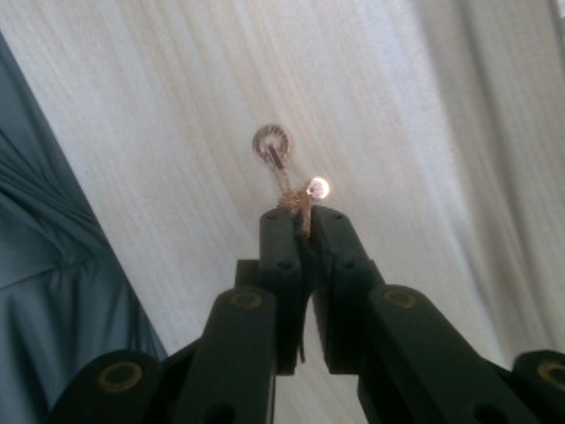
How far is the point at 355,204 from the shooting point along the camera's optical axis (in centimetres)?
13.0

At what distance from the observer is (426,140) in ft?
0.41

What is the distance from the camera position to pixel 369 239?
0.434ft

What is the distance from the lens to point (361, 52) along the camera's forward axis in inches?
4.77

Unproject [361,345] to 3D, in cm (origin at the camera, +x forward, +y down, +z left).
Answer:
(7.9, 2.7, -1.6)

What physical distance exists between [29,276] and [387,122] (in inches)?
6.05

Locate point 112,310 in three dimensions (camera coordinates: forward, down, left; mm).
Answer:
(196, 51, 89)

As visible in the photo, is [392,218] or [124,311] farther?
[124,311]

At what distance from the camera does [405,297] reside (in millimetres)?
73

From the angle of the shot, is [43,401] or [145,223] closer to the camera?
[145,223]

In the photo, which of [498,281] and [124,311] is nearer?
[498,281]

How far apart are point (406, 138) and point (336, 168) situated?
0.080 ft

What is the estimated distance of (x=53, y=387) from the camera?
0.18 meters

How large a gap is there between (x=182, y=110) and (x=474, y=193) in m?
0.10

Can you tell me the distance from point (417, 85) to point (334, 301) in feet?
0.26

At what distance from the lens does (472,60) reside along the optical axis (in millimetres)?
121

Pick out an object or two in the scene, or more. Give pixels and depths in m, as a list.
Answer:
- earring [271, 143]: 0.127 m

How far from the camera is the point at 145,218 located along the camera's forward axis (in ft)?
0.43
